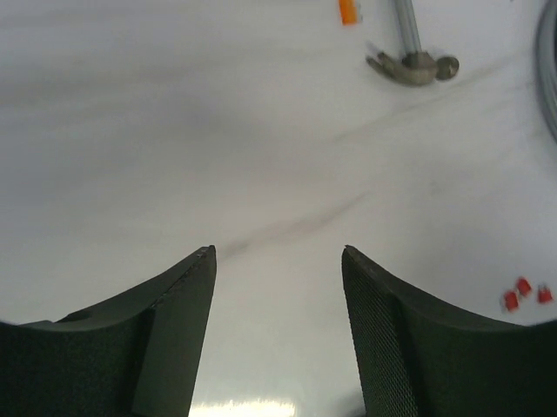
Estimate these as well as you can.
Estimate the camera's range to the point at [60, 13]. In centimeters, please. 17.7 cm
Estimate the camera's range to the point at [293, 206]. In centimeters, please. 23.6 cm
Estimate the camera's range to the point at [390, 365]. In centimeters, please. 8.0 cm
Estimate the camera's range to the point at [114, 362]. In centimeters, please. 6.6 cm
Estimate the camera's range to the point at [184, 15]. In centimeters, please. 20.3 cm
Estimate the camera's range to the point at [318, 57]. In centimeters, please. 24.2 cm
